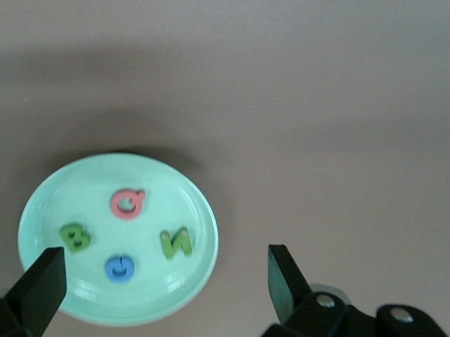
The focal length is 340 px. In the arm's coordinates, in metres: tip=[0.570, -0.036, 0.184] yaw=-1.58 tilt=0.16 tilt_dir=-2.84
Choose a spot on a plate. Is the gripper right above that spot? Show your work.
Plate: at (187, 209)
Where the gripper would land: (166, 136)
Offset right in the image ≈ 0.020 m
Offset up in the image ≈ -0.079 m
Image right, in the arm's axes = (cos(yaw), sin(yaw)) = (cos(-1.58), sin(-1.58)) = (-0.009, -1.000)
Image up, in the arm's axes = (-sin(yaw), cos(yaw)) = (1.000, -0.009)
Move = offset right × image right + offset up × image up = 0.020 × (-0.009, -1.000) + (-0.079) × (1.000, -0.009) = (-0.079, -0.019) m
Target = tip + move = (0.570, -0.036) + (-0.079, -0.019) = (0.491, -0.055) m
Distance to move = √((-0.079)² + (-0.019)²) = 0.081 m
Lined up (within 0.02 m)? 0.081 ≥ 0.02, so no
